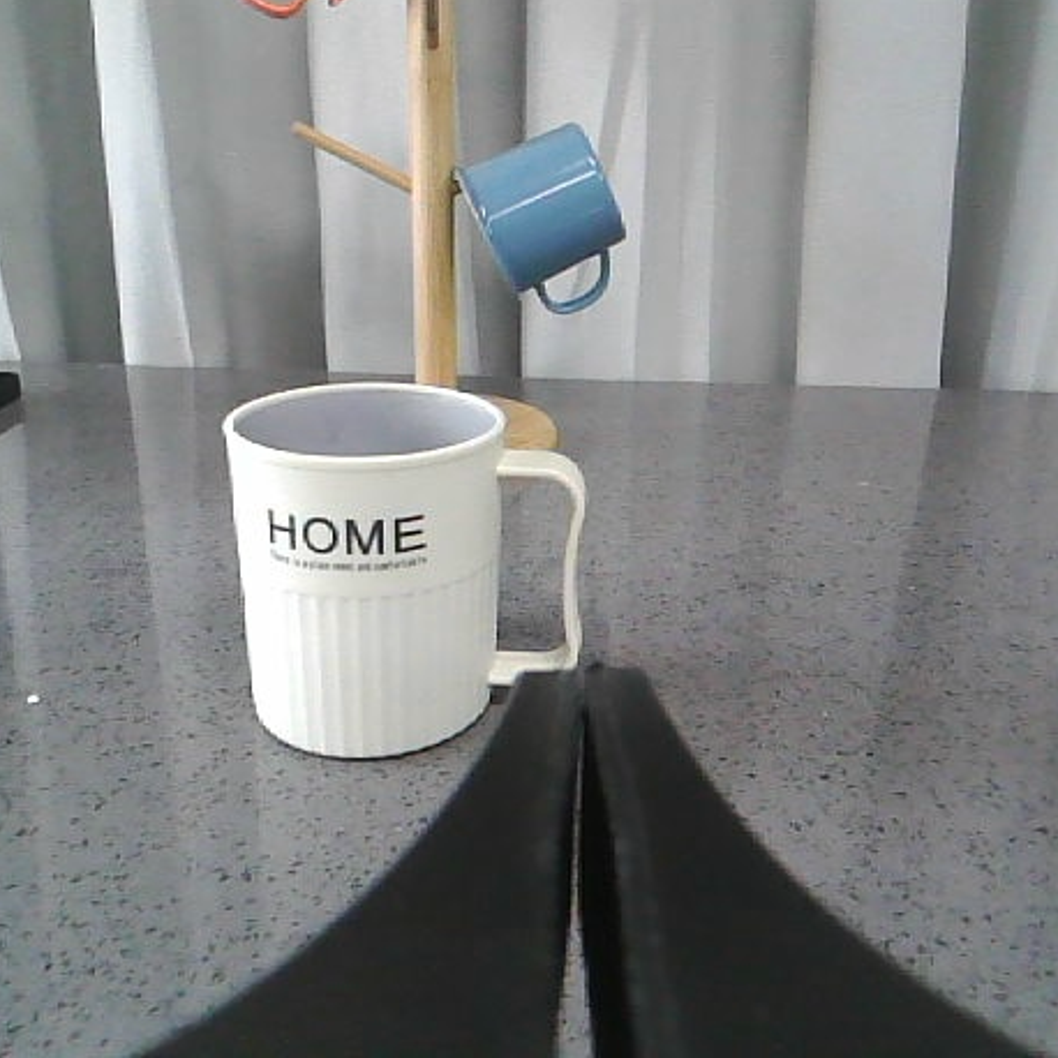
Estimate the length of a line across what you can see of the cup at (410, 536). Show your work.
Physical size ≈ 11.2 cm
Edges: (394, 384), (434, 744)
Size in pixels = √((434 - 394)² + (744 - 384)²) = 362 px
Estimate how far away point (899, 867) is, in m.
0.286
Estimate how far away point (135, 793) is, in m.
0.312
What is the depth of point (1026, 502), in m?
0.532
